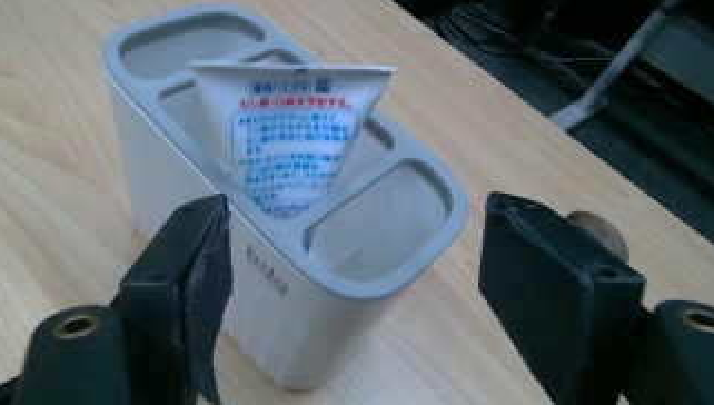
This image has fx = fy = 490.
Input: Where in the image do you see a grey holder, and how far from the camera (in cm)?
Output: (292, 261), 15cm
